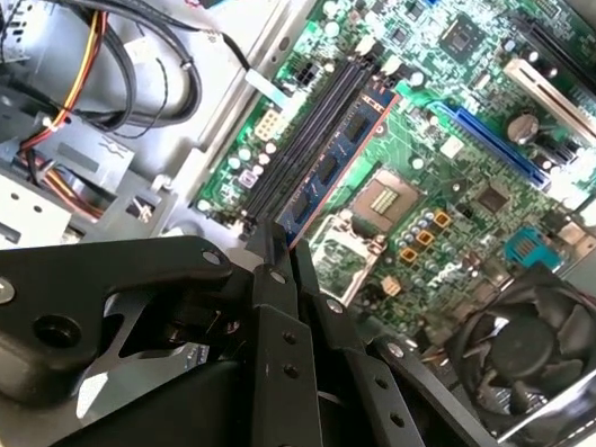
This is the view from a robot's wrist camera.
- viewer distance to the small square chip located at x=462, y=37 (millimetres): 280
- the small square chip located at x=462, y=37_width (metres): 0.023
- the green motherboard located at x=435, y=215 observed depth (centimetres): 33.9
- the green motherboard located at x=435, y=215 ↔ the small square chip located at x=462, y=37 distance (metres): 0.122
